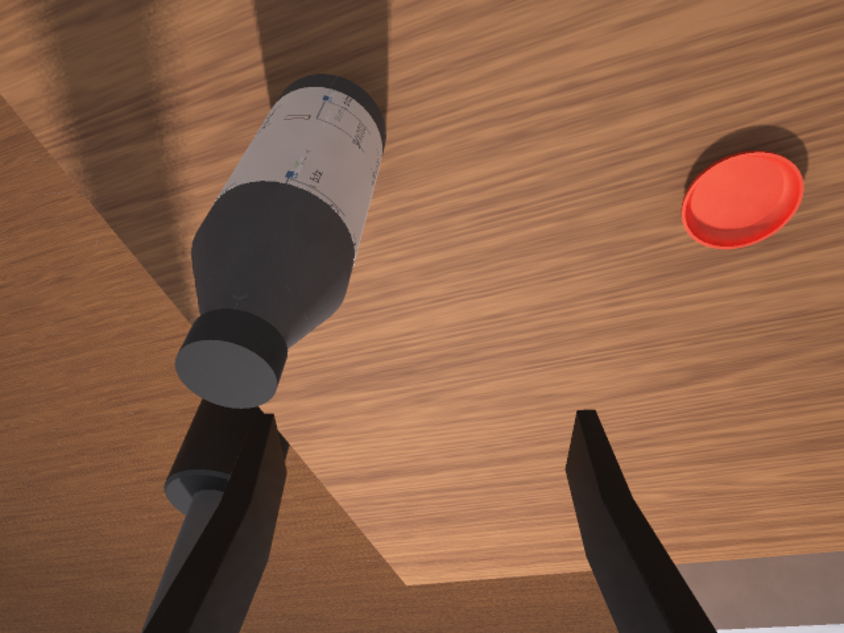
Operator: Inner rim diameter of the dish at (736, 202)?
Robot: About 51 mm
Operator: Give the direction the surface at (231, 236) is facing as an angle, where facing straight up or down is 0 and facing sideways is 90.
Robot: About 65°
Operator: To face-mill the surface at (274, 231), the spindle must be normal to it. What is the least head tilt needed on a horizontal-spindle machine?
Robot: About 25°
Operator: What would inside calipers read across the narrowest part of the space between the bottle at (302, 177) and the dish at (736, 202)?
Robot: About 147 mm
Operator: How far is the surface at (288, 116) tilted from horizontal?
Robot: About 90°
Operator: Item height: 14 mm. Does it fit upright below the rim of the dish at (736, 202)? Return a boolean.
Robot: False
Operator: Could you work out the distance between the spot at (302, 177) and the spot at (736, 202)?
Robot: About 216 mm
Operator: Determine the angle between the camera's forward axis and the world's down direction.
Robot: About 43°
